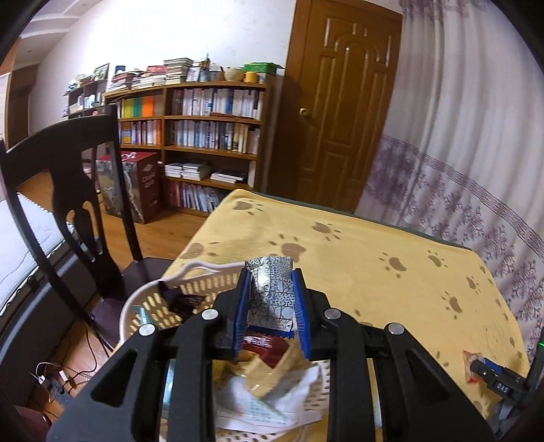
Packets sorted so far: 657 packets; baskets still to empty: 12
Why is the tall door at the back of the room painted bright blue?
It isn't blue; it's brown.

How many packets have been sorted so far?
So far, 657 packets have been sorted.

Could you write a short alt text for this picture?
A black gripper holds a shiny patterned packet above a filled container on a table in a room with bookshelves.

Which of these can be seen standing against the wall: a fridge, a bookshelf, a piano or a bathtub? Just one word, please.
Bookshelf

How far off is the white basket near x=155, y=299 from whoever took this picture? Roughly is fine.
About 16 cm.

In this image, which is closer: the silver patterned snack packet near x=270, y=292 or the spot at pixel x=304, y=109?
The silver patterned snack packet near x=270, y=292.

